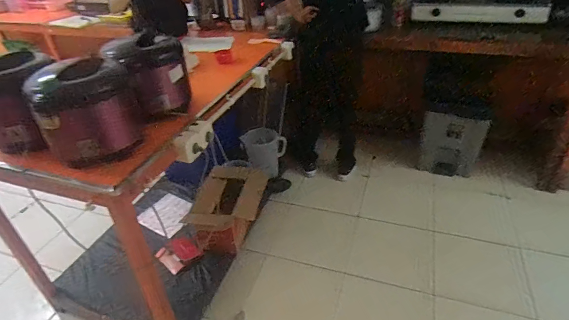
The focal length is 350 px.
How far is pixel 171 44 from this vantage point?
1.148m

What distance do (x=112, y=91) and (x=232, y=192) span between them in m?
0.772

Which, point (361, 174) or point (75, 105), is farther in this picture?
point (361, 174)

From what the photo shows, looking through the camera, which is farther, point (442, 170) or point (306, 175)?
point (306, 175)

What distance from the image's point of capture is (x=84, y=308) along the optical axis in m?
1.493

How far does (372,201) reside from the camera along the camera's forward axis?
6.975 feet

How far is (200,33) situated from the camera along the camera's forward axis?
7.345 ft

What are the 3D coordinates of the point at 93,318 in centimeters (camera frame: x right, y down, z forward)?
(-80.9, 66.8, 148.0)

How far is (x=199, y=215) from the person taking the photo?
5.470ft

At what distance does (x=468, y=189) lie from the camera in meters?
1.719

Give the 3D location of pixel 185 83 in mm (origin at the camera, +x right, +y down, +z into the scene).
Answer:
(-339, -262, 1197)

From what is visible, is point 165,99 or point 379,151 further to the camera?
point 379,151

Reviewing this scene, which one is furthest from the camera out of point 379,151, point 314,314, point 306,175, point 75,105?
point 306,175

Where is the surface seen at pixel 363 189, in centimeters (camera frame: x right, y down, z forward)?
(48.7, 18.5, 216.5)

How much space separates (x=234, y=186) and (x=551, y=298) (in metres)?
1.373

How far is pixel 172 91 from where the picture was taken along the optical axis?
118.6 cm

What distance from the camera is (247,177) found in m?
1.799

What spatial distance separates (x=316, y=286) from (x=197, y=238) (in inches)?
23.95

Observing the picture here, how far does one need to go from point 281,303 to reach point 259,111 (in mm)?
1014

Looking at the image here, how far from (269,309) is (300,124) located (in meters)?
1.072

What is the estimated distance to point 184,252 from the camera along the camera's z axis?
5.264 ft

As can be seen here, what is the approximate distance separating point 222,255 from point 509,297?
124.5 cm

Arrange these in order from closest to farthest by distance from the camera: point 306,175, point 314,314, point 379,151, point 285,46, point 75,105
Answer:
point 75,105
point 314,314
point 285,46
point 379,151
point 306,175
